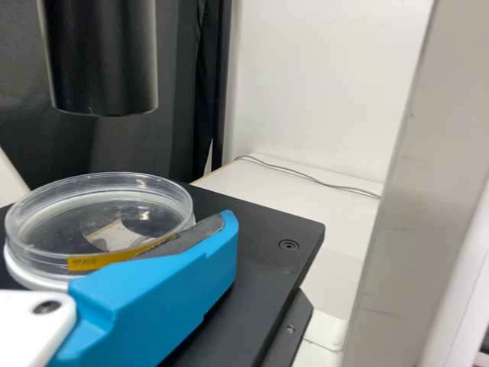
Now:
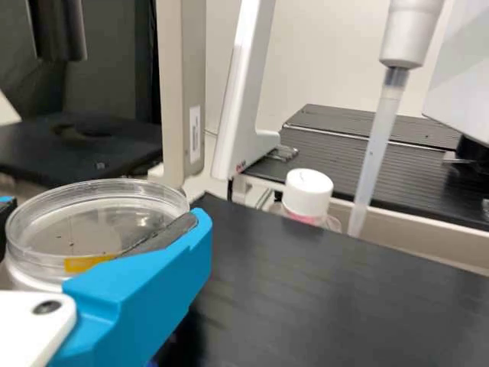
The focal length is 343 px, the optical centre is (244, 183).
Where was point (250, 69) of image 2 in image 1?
out of view
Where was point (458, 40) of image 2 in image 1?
out of view
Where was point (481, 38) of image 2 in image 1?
out of view
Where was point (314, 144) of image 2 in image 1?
out of view
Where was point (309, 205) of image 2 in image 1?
out of view
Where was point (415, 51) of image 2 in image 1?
out of view
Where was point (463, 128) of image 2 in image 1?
out of view
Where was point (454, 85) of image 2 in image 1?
out of view
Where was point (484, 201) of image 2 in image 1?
out of view
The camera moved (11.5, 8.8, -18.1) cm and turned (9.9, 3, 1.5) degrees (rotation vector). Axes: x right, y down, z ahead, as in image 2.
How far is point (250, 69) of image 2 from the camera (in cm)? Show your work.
Match in image 1: out of view, so can't triangulate
Estimated depth ≈ 32.4 cm
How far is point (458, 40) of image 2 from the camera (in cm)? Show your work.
Match in image 1: out of view, so can't triangulate
Estimated depth ≈ 45.9 cm
